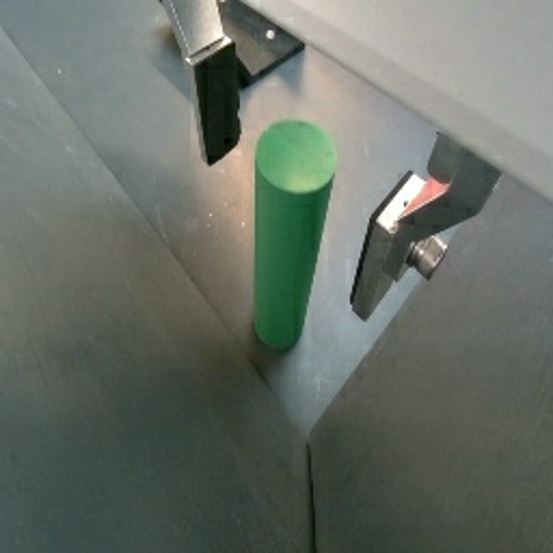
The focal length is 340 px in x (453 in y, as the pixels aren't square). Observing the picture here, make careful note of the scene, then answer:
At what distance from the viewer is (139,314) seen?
6.23 inches

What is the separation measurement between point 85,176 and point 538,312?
25.7cm

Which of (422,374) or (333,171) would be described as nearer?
(333,171)

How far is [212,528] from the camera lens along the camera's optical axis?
0.361 ft

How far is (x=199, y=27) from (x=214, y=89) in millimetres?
21

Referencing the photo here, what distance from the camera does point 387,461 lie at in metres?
0.137

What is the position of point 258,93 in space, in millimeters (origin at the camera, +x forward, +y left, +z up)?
(314, 11, 128)

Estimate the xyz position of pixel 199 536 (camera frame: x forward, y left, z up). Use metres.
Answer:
(0.105, 0.022, -0.062)

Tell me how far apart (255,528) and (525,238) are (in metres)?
0.187

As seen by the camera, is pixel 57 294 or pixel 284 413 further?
pixel 284 413

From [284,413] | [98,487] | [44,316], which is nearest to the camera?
[98,487]

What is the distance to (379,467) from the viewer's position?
0.451ft

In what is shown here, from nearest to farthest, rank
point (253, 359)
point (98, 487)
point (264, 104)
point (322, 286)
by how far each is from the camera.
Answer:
1. point (98, 487)
2. point (253, 359)
3. point (322, 286)
4. point (264, 104)

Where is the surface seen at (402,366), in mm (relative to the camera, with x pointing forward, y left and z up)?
(173, -68, -35)

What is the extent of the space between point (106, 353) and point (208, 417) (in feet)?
0.148

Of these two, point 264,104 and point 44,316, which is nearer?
point 44,316

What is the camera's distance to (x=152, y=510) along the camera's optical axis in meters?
0.102

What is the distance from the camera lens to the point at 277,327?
0.186m

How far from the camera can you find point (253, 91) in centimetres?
31.5

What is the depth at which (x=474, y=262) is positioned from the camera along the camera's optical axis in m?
0.203

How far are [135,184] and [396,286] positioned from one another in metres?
0.200

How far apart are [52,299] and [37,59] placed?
287 millimetres

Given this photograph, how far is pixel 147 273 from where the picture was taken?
0.612ft
